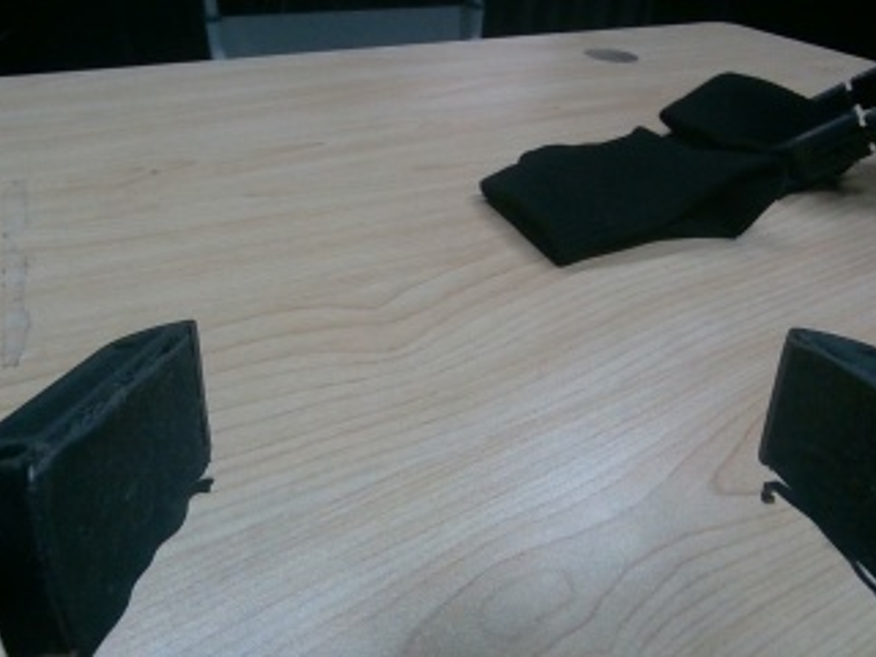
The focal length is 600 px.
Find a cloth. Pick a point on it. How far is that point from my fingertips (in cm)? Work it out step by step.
Where the fingertips would meet: at (480, 368), depth ≈ 11.4 cm
Cloth: at (620, 192), depth ≈ 27.2 cm
Ahead = object depth - fingertip depth = 27.2 - 11.4 = 15.8 cm
Right of the fingertips ≈ 7.8 cm
Down from the fingertips ≈ -7.0 cm
Total distance = √(ahead² + right² + down²) = √(15.8² + 7.8² + (-7.0)²) = 19.0 cm
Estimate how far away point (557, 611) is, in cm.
13.6
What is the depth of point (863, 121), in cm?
29.6
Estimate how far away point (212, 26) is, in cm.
149.7
